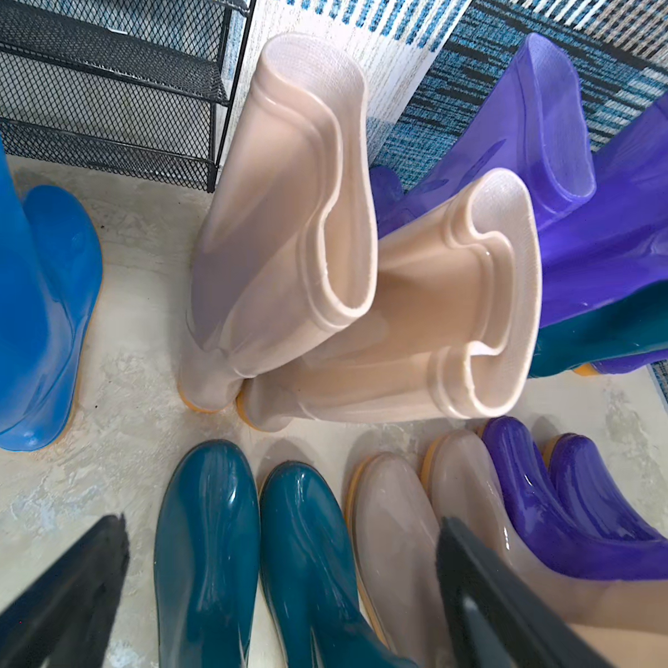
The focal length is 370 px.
Without any mirroring error, which side of the gripper does the dark teal rubber boot at pixel <207, 520> show up on in the camera image, left or right?
a. right
b. left
b. left
Where should a highlight box go to cover the dark teal rubber boot at pixel <207, 520>, left or right?
a. right
b. left
b. left
Sweeping a ruler's edge top-to-bottom across the picture, which object does it meet first, the beige boot at pixel <285, 249> or the dark teal rubber boot at pixel <207, 520>?
a. the dark teal rubber boot
b. the beige boot
b. the beige boot
